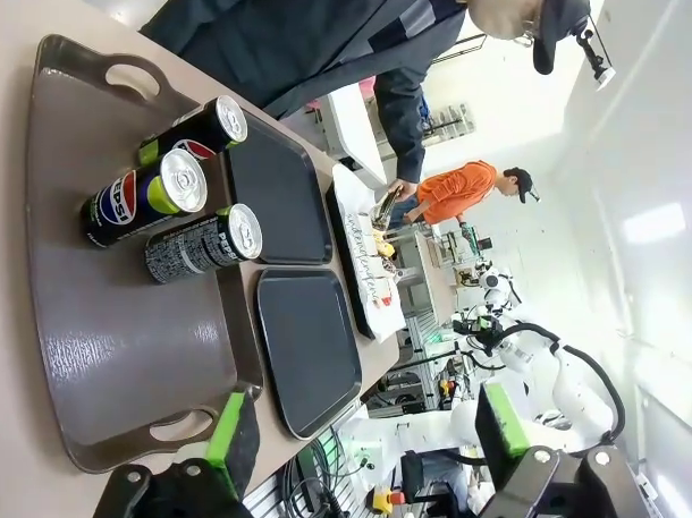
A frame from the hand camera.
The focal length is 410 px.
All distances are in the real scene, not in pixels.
Going straight from the spot at pixel (143, 388) to the spot at pixel (214, 366) covers 11cm.
Taking depth into account, the spot at pixel (186, 173) and the spot at pixel (276, 61) are 51cm apart.
Taking the spot at pixel (186, 173) as the reference, the spot at pixel (276, 61) is farther away by 41cm.
From the lens, the spot at pixel (214, 366) is about 44cm away.
The z-distance from the camera to the spot at pixel (14, 325) is 23cm.
Looking through the camera, the spot at pixel (143, 388) is about 34cm away.
